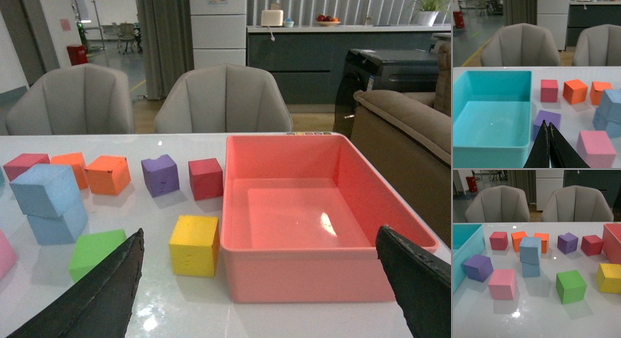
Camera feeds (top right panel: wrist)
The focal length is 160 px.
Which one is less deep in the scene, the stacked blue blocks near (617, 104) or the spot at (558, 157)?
The spot at (558, 157)

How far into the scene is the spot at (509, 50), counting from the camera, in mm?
Approx. 998 millimeters

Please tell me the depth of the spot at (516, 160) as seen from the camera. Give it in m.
Approx. 0.30 meters

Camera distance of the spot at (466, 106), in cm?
Approx. 53 centimeters

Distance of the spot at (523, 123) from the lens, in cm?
Approx. 47 centimeters

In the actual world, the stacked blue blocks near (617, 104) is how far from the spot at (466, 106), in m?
Approx. 0.45 meters

